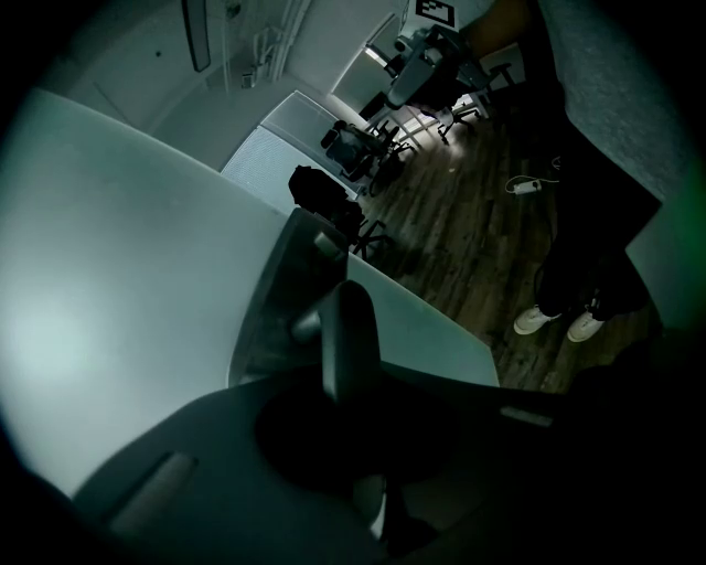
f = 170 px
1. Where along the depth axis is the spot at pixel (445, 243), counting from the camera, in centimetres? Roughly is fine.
114 cm
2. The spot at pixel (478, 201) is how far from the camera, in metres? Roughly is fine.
1.02 m
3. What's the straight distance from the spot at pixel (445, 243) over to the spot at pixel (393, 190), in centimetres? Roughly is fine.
130 cm
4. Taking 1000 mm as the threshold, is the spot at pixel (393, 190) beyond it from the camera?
Yes
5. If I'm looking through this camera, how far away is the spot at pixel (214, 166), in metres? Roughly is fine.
1.83 m
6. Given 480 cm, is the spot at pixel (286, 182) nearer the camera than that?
Yes
